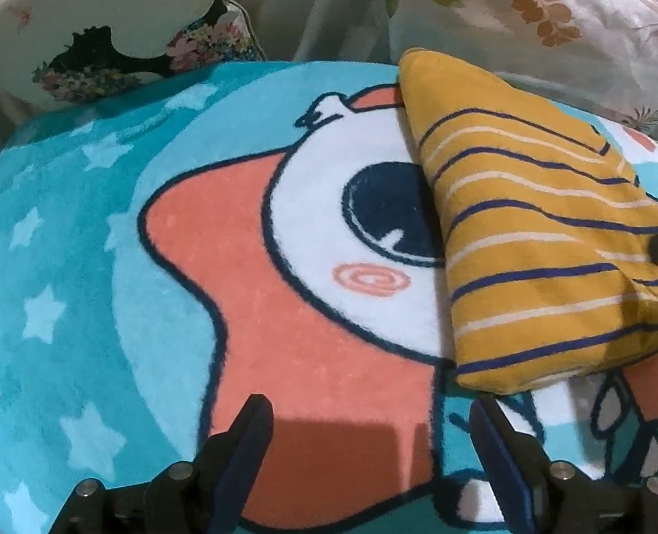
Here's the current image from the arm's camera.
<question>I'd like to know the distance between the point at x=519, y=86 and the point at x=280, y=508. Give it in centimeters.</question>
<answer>Approx. 45.9 cm.</answer>
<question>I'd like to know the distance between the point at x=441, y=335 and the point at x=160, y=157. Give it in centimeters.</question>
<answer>Approx. 27.1 cm.</answer>
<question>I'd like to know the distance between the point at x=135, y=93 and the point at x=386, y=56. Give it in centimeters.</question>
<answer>Approx. 29.6 cm.</answer>
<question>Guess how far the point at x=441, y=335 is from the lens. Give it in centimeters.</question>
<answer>Approx. 19.8 cm.</answer>
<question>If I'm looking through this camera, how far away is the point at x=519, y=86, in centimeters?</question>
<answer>Approx. 32.9 cm.</answer>
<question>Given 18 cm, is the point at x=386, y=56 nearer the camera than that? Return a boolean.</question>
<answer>False</answer>
